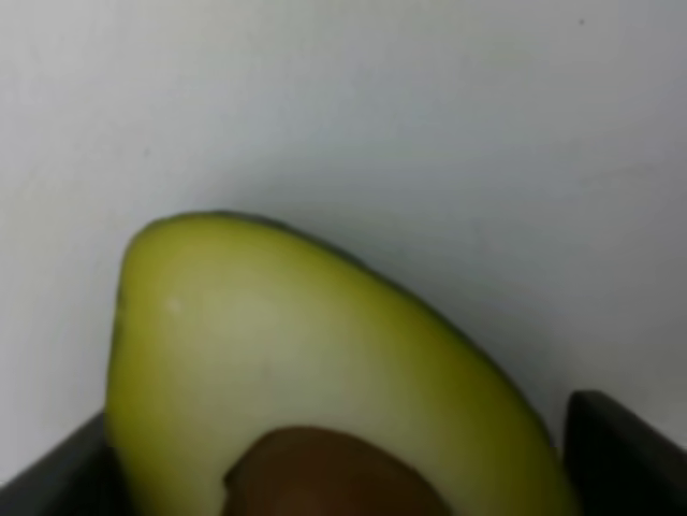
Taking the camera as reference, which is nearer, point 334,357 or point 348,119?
point 334,357

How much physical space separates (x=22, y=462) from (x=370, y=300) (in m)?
0.082

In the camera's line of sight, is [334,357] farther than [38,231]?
No

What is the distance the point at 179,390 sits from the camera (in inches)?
3.57

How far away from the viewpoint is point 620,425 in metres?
0.101

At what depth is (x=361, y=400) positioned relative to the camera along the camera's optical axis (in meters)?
0.088

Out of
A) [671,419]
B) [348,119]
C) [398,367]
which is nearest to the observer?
[398,367]

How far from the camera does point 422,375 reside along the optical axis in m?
0.087

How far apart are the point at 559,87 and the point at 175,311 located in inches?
2.85

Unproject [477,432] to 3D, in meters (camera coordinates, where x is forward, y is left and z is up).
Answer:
(0.087, -0.018, -0.023)

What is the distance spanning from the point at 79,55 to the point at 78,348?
51mm

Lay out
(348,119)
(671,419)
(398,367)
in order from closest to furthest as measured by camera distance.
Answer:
(398,367) → (348,119) → (671,419)

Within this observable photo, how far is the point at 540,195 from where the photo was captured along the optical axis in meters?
0.116

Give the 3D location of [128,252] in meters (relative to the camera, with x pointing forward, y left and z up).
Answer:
(0.094, 0.031, 0.002)

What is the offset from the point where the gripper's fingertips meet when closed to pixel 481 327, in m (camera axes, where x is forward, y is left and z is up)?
(0.003, -0.022, 0.018)

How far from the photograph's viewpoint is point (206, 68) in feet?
0.340

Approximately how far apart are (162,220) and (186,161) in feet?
0.057

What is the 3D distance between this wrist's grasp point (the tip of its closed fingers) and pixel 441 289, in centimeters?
2.9

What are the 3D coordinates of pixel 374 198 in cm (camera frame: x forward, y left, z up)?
(11.3, -0.5, 1.1)

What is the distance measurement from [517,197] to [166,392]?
68mm

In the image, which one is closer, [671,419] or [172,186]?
[172,186]

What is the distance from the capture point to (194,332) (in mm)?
89

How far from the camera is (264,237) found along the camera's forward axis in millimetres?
90

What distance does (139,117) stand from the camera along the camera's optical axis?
0.105 m

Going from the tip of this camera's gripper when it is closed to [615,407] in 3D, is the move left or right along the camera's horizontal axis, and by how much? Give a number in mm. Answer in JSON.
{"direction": "right", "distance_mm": 40}
